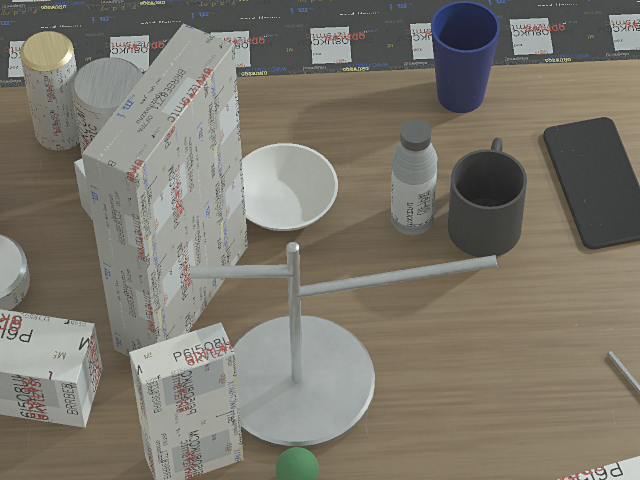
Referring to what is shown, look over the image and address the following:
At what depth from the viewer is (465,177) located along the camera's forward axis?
2059 millimetres

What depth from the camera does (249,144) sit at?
214.8 cm

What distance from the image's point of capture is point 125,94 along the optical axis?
6.713 feet

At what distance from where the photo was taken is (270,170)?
2.115 metres

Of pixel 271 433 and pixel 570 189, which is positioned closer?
pixel 271 433

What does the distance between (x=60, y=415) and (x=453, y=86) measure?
1.759 ft

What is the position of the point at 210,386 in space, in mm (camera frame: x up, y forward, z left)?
(-128, 1805, 96)

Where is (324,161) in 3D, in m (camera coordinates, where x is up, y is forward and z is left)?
(0.080, 2.097, -0.005)

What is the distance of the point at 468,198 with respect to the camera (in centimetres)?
209.2

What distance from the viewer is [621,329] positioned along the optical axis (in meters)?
2.007

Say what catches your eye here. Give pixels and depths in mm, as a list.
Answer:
- box (188, 403): 1813 mm

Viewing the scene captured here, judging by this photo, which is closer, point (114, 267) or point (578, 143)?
point (114, 267)

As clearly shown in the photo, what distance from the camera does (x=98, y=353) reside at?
1959 millimetres

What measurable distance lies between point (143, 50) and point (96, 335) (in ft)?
4.420

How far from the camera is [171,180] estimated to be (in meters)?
1.816

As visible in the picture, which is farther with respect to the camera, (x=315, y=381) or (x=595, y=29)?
(x=595, y=29)

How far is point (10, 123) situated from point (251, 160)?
26.7 centimetres

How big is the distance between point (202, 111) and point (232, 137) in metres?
0.097
